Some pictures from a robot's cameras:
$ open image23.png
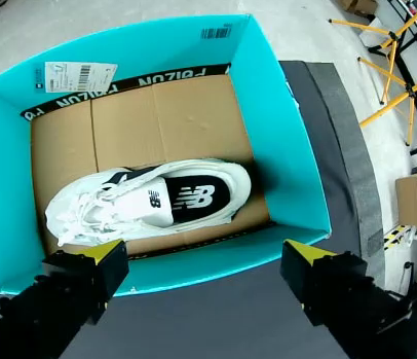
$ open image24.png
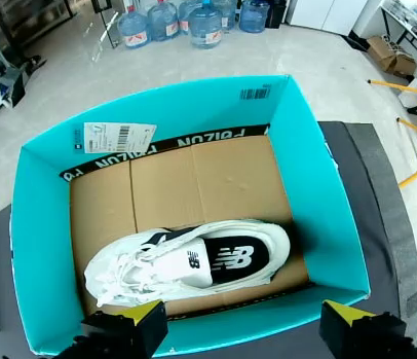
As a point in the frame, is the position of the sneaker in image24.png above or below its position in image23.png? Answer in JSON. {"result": "below"}
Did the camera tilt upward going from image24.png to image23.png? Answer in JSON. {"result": "no"}
